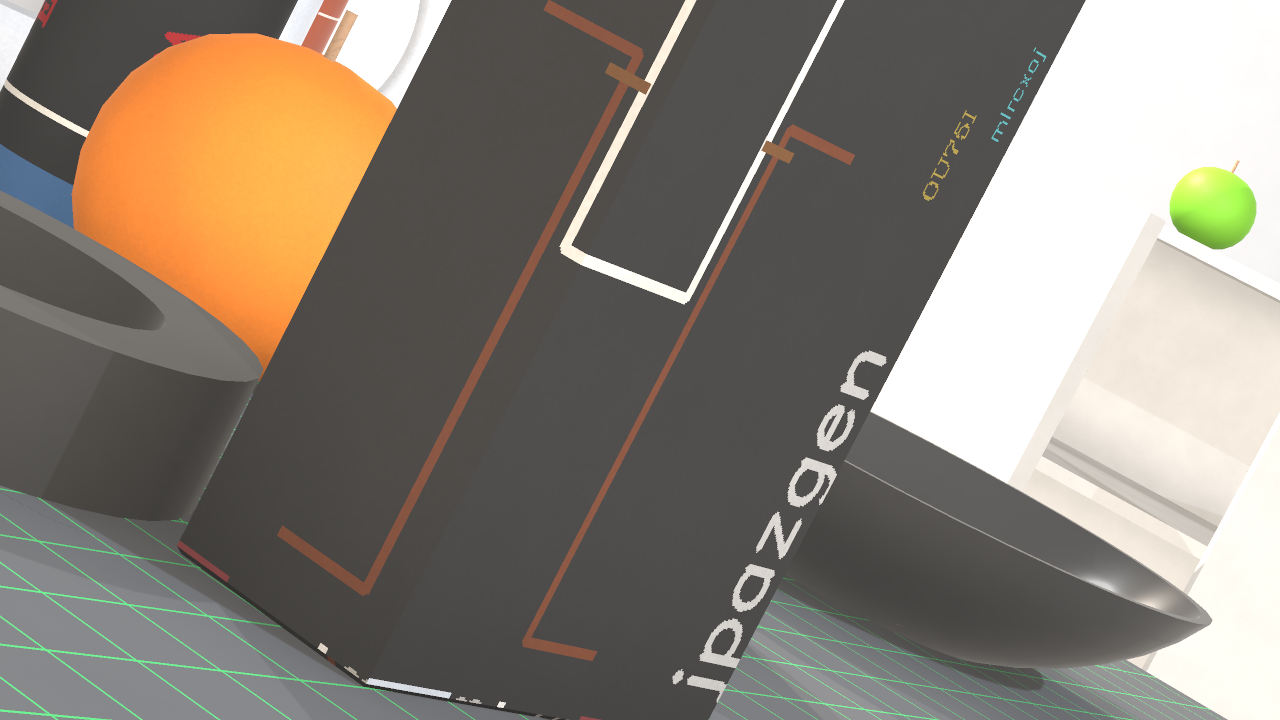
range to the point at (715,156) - 47 cm
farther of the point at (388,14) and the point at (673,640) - the point at (388,14)
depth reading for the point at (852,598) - 75 cm
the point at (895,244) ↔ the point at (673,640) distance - 7 cm
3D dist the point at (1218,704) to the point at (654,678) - 159 cm
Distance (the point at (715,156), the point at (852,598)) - 30 cm
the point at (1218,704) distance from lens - 206 cm
